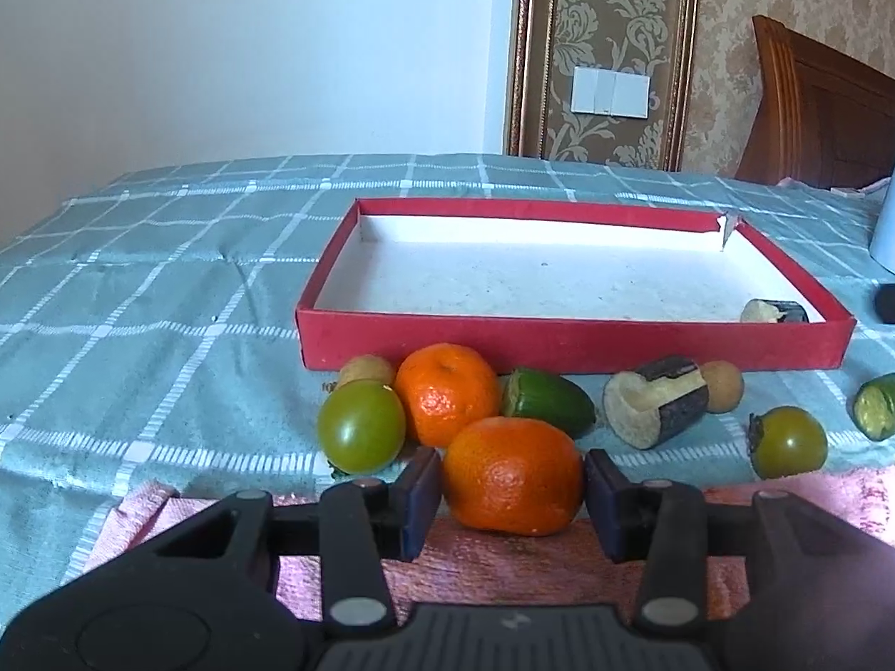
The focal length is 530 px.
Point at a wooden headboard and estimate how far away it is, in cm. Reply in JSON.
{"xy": [828, 125], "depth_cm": 114.0}
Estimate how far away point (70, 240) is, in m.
0.383
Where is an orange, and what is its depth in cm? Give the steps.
Pixel: (511, 475)
Endpoints: (509, 533), (516, 418)
Size in pixels = √((516 − 509)² + (533 − 418)²) = 115 px
Actual size ≈ 3.2 cm
Depth = focal length × actual size / size in pixels = 530 × 3.2 / 115 = 14.7 cm
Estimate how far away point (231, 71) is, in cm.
74.8
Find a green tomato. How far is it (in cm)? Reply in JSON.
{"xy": [360, 424], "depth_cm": 17.9}
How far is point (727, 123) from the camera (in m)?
1.151
